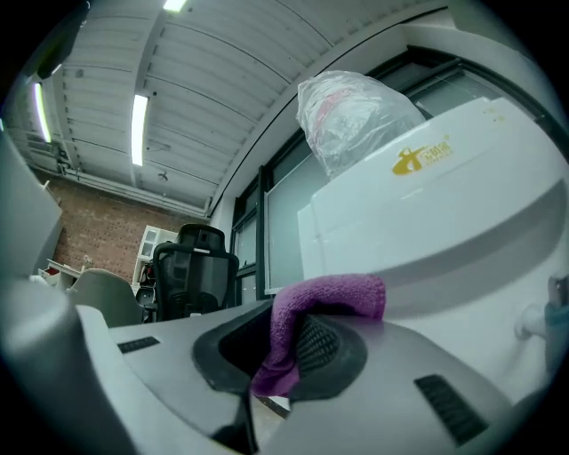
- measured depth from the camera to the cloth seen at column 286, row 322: 85 millimetres
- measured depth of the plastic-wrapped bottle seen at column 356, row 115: 164 millimetres
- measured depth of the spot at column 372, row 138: 146 millimetres
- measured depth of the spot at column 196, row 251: 656 millimetres
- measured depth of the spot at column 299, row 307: 85 millimetres
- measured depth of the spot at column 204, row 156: 1939 millimetres
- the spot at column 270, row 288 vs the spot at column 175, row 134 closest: The spot at column 270, row 288
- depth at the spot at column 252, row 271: 1448 millimetres
